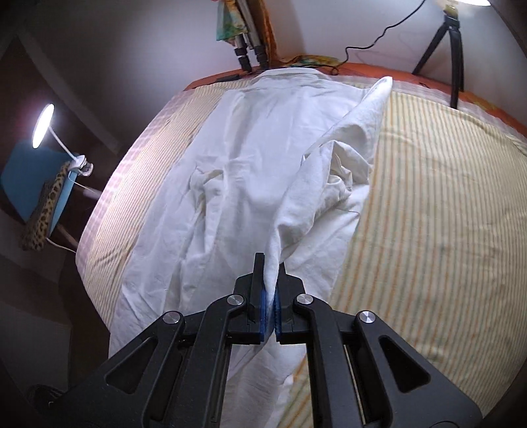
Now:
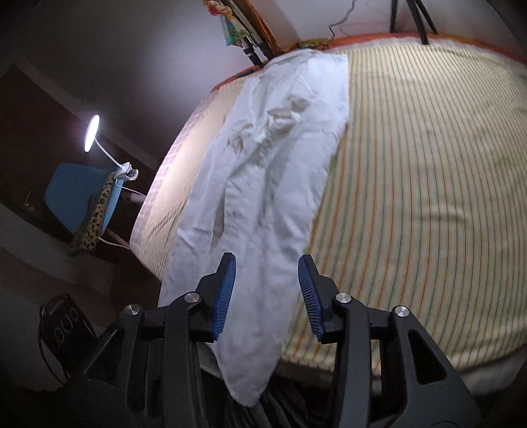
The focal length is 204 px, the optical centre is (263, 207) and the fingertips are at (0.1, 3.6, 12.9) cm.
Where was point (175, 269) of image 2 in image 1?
[122, 332]
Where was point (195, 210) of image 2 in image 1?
[142, 268]
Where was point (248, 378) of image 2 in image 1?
out of view
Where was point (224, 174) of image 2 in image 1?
[178, 241]
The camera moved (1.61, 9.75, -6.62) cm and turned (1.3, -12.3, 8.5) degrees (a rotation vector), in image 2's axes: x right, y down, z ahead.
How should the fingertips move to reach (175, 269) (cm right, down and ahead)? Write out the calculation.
Same point in image 1: (122, 332)
Lens distortion: too large to triangulate
Depth by eye: about 28.4 cm
Right of the camera: about -13.8 cm
Down from the camera: about 9.7 cm
From the fingertips = (right, down, depth) - fingertips = (-13.8, 9.7, 28.4) - (0.1, 3.6, 12.9) = (-13.9, 6.1, 15.5) cm
Between the fingers? no
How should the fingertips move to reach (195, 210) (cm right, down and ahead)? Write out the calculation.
Same point in image 1: (142, 268)
Lens distortion: too large to triangulate
Depth by eye: about 30.7 cm
Right of the camera: about -10.7 cm
Down from the camera: about 0.6 cm
From the fingertips = (right, down, depth) - fingertips = (-10.7, 0.6, 30.7) - (0.1, 3.6, 12.9) = (-10.8, -3.0, 17.8) cm
Between the fingers? no
